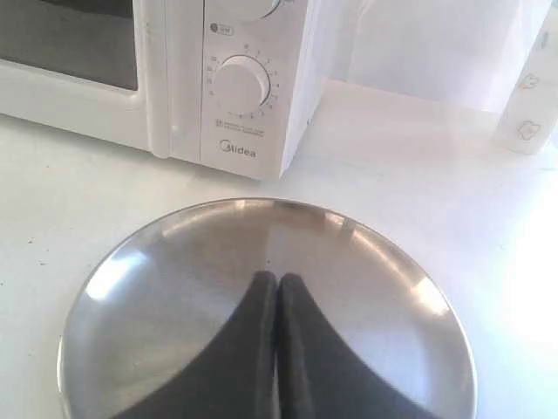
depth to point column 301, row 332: 3.4 inches
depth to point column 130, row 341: 10.0 inches
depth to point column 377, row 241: 13.1 inches
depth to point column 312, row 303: 3.8 inches
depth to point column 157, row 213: 14.5 inches
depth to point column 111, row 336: 10.0 inches
